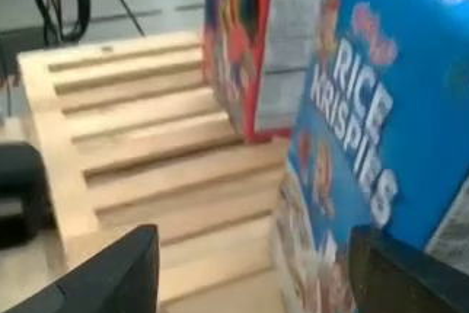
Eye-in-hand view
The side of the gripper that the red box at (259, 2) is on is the right.
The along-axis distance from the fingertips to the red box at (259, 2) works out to 4.4 inches.
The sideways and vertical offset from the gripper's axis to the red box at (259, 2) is 0.4 inches right and 2.0 inches up.
